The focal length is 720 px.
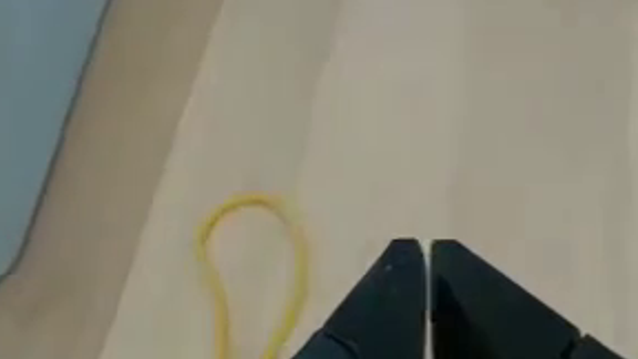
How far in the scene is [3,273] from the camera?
0.23 m

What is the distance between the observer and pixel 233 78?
0.24 metres

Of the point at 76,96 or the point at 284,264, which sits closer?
the point at 284,264

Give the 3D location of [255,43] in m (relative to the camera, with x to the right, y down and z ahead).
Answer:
(-0.021, -0.047, 0.244)

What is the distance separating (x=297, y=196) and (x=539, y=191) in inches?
2.67

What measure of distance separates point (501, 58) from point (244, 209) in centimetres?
8.8

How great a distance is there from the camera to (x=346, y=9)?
9.40 inches

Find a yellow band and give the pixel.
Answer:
(249,286)

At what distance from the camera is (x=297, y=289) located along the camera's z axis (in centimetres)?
19.6

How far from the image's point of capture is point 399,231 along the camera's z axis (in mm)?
194

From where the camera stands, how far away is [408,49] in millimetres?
222

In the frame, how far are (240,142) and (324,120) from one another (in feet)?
0.09

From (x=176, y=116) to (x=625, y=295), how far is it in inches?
5.81

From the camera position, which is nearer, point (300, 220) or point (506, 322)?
point (506, 322)

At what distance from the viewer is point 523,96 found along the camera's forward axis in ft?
0.66

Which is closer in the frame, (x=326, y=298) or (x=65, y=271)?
(x=326, y=298)

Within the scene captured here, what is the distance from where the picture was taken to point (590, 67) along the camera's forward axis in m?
0.20

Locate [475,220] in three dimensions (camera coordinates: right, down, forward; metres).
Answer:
(0.041, 0.011, 0.189)
